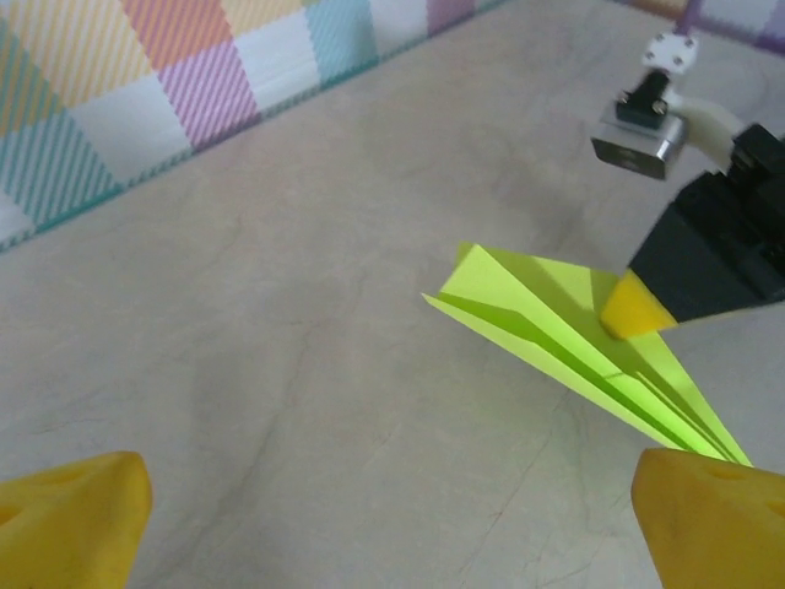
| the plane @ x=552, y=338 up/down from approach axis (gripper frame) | down 5.7 cm |
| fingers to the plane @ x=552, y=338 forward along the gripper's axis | 14.8 cm |
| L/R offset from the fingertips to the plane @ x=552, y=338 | right 8.7 cm |
